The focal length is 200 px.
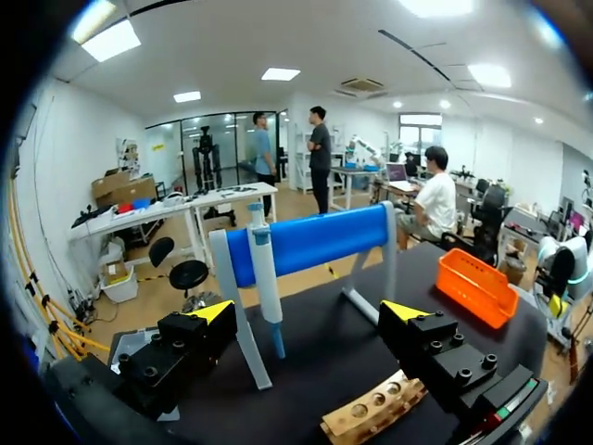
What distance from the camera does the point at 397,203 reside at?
2.882 metres

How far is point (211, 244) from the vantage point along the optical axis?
20.7cm

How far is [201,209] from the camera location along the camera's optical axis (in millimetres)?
2856

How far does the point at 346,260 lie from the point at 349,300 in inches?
64.11

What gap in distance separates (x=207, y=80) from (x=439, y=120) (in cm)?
571.2

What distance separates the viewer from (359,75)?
270.8 cm

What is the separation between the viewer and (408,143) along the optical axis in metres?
5.124

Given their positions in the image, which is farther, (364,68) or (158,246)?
(364,68)

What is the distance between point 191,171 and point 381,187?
5076mm

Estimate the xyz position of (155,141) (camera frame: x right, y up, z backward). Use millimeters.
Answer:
(-4224, 2540, -3851)

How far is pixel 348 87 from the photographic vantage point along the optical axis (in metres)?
3.429

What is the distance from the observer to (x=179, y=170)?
4.536 meters

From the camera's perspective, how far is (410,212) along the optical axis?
252.6cm

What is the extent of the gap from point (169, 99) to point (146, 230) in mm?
3045

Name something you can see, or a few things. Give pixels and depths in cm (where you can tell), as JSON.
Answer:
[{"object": "orange bin", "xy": [477, 286]}, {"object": "white-and-blue pipette", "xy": [263, 277], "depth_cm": 21.4}]

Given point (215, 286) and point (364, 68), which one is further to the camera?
point (364, 68)

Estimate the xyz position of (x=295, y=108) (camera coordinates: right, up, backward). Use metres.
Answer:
(-0.268, 2.972, -4.041)

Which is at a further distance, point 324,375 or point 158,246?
point 158,246
